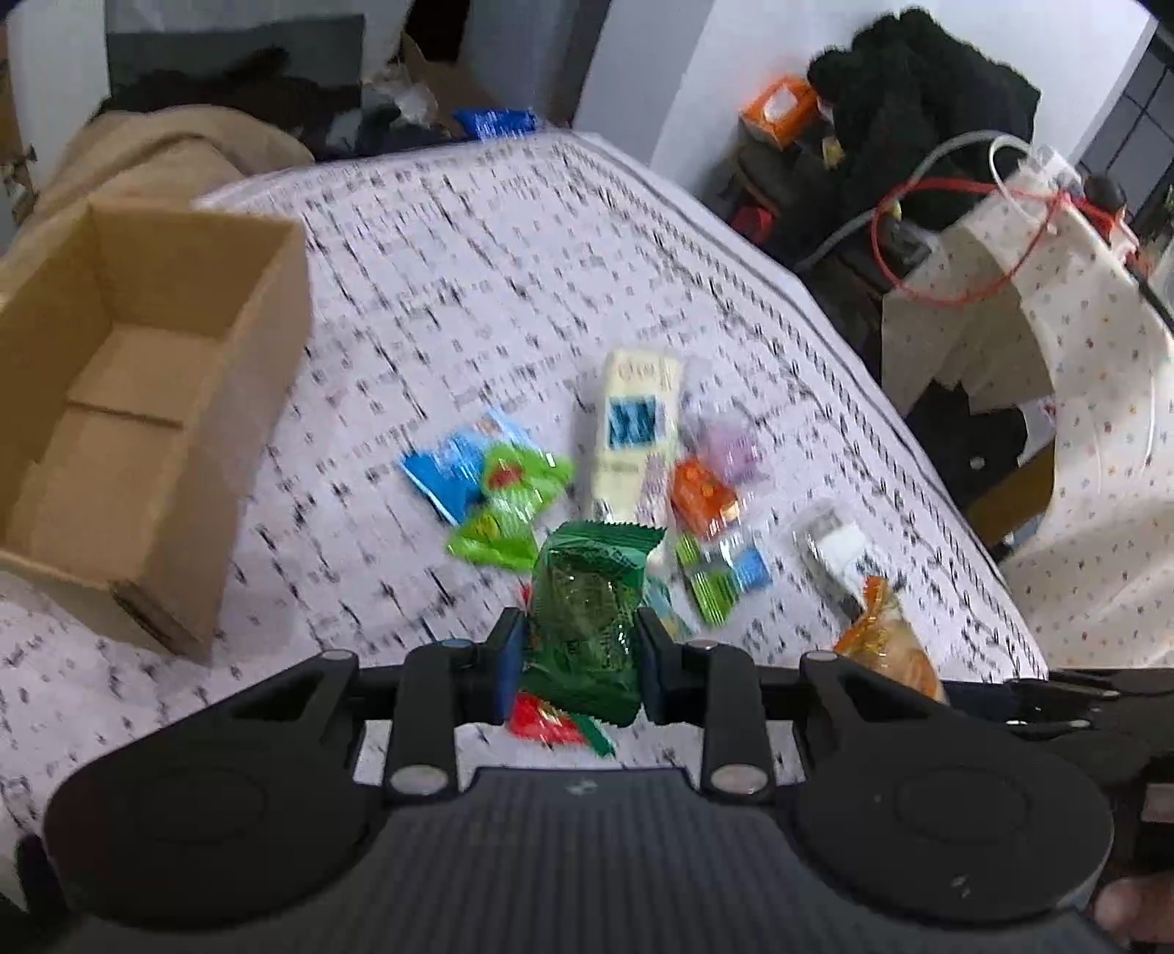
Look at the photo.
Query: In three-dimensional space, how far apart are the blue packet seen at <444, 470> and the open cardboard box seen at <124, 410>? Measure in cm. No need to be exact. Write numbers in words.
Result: Nineteen centimetres.
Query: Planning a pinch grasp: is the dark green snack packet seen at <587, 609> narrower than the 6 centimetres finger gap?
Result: Yes.
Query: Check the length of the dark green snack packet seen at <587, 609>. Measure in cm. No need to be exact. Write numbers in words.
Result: Five centimetres.
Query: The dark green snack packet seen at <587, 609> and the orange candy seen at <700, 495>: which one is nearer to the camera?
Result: The dark green snack packet.
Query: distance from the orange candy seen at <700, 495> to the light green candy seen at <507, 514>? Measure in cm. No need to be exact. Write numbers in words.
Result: Ten centimetres.
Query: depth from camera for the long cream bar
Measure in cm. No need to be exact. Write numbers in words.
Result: Twenty-seven centimetres.
